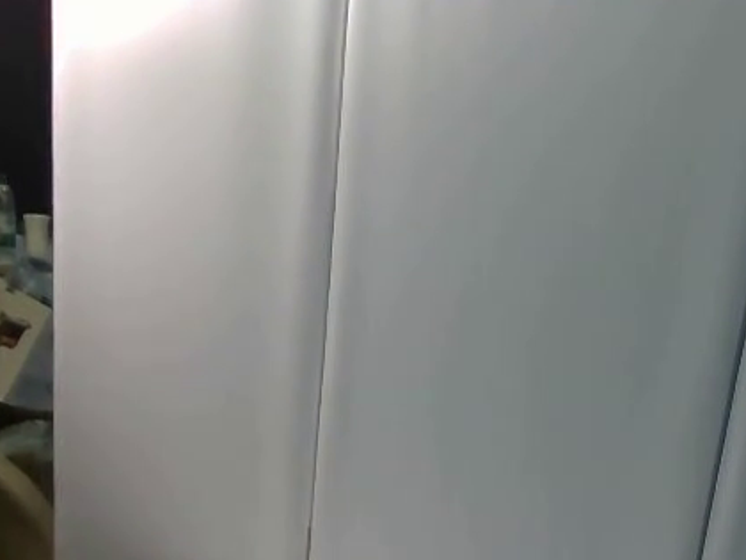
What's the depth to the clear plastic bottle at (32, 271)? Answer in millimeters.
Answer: 2155 mm
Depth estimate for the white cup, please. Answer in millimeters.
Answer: 2474 mm
